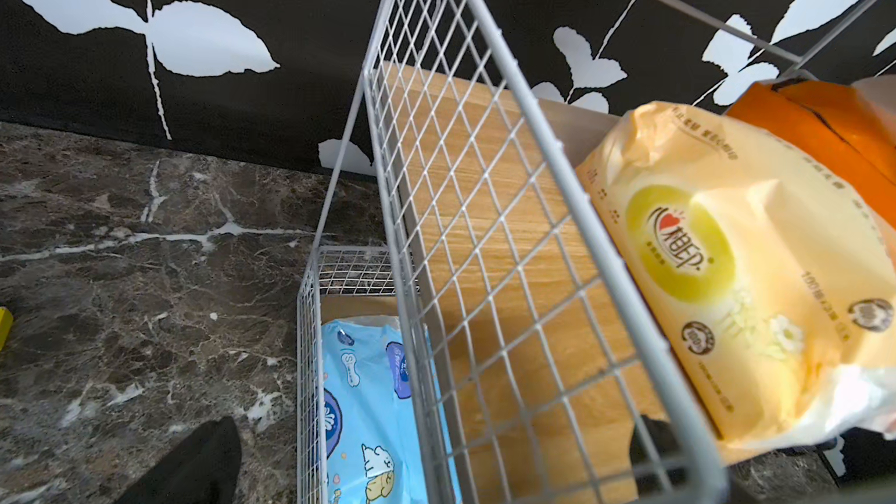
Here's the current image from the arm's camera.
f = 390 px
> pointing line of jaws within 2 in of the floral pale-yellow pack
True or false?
False
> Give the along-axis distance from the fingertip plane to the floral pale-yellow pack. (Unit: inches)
The floral pale-yellow pack: 1.3 in.
